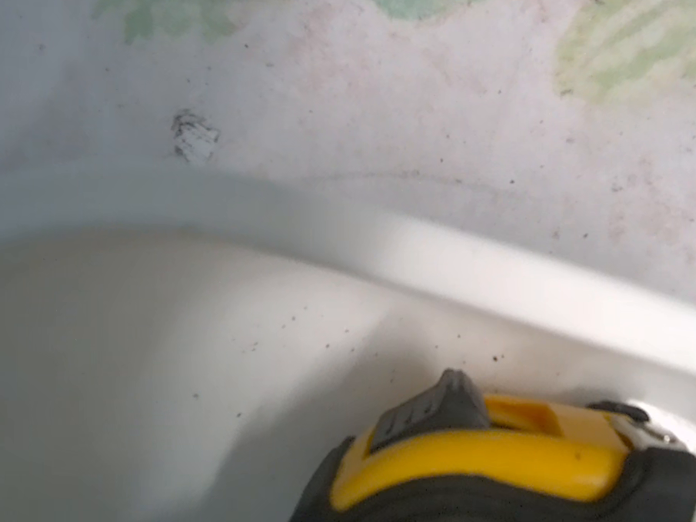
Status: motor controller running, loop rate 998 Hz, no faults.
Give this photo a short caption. Tape measure in a white container
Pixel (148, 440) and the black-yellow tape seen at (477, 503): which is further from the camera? pixel (148, 440)
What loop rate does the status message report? The reported loop rate is 998 Hz.
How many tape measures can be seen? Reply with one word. One
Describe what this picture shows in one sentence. A yellow and black tape measure sits in a white container with a curved rim, on a pale surface with faded green patterns.
